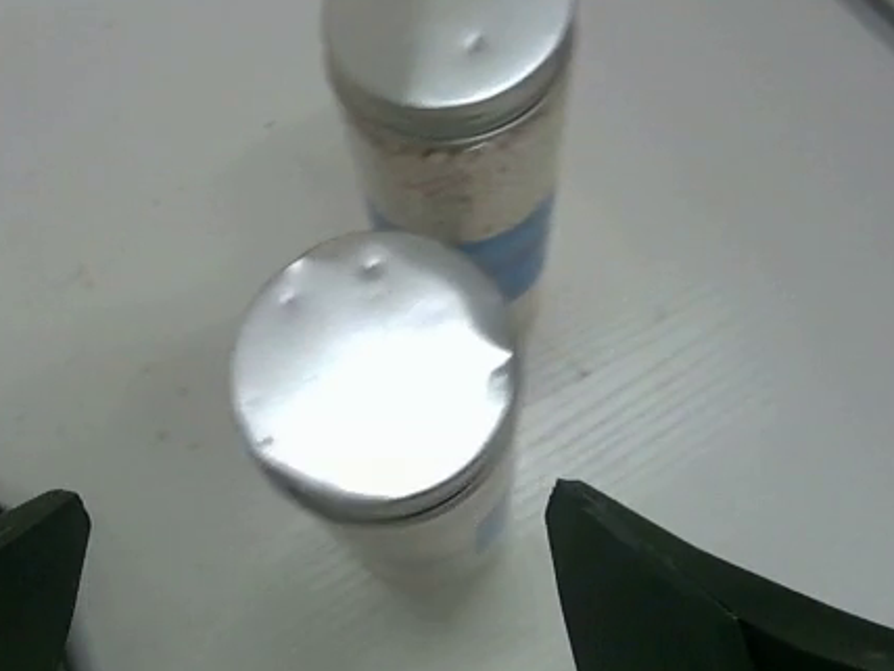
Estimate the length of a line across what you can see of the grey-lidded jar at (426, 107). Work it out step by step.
Actual span ≈ 5.4 cm
Edge pixels: (337, 97), (559, 124)
Apparent span = √((559 - 337)² + (124 - 97)²) = 224 px
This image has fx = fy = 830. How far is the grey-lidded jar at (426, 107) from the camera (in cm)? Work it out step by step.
Distance from the camera = focal length × actual span / apparent span = 830 × 5.4 / 224 = 20.0 cm
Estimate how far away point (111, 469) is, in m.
0.32
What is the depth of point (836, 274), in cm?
30.1
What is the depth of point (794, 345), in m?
0.30
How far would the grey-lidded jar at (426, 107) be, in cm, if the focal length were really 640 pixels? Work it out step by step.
Distance from the camera = focal length × actual span / apparent span = 640 × 5.4 / 224 = 15.4 cm
